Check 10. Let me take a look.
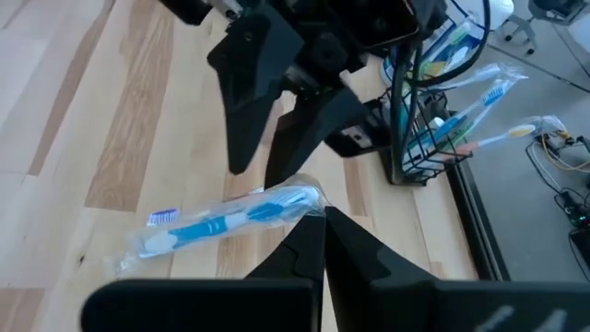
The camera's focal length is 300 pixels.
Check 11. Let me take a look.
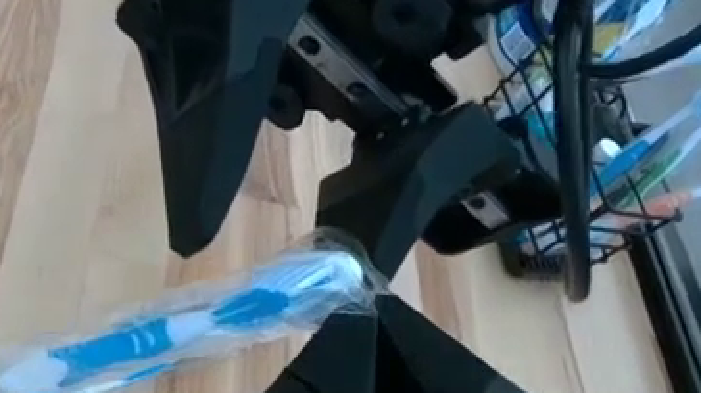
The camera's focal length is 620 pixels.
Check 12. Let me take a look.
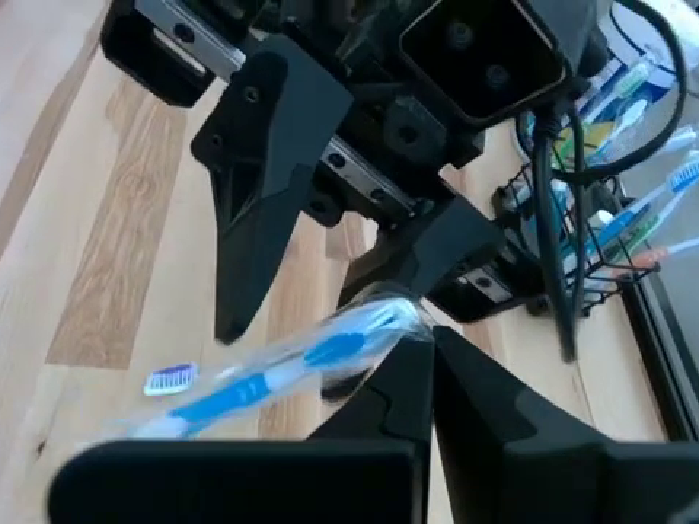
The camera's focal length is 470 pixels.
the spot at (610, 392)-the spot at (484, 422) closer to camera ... spot at (484, 422)
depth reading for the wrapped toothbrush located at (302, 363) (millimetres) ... 109
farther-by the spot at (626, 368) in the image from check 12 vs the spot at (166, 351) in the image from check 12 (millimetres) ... 141
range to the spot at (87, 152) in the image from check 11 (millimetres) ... 375
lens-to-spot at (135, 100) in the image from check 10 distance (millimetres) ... 364
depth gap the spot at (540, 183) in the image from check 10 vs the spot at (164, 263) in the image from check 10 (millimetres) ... 2211
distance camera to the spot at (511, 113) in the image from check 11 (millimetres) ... 504
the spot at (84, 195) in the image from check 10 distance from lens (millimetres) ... 294
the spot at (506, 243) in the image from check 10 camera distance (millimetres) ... 1951
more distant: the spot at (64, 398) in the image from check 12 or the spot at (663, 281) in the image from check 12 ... spot at (663, 281) in the image from check 12
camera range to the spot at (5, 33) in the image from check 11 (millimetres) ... 391
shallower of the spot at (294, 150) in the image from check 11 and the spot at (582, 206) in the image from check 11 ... spot at (582, 206) in the image from check 11
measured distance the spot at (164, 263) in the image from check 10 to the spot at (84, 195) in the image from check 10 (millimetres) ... 104
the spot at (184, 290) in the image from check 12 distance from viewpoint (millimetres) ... 358
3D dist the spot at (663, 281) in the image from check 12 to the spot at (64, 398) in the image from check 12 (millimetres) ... 2450
